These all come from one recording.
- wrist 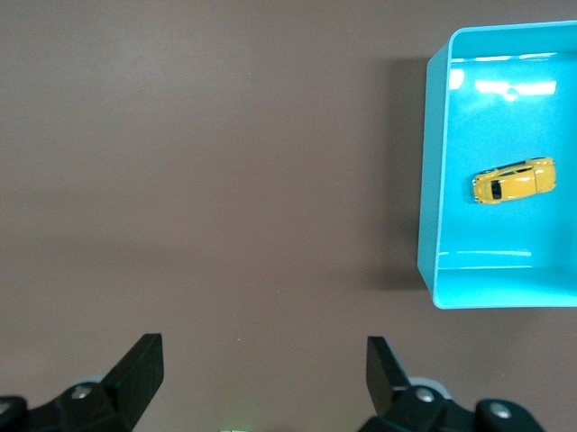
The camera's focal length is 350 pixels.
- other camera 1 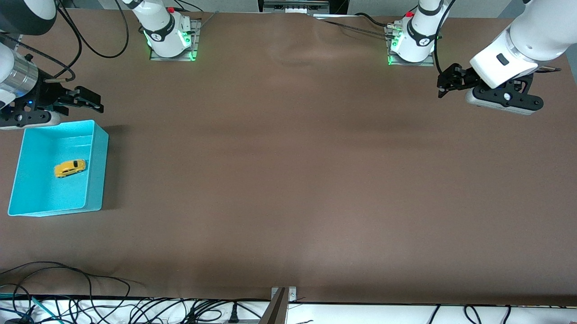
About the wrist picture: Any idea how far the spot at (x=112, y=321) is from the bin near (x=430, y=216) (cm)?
52 cm
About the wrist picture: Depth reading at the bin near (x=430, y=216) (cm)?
44 cm
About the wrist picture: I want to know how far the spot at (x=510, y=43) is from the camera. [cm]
40 cm
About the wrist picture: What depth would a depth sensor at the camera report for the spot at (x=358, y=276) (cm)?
53 cm
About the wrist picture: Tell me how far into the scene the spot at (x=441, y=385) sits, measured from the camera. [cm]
57 cm
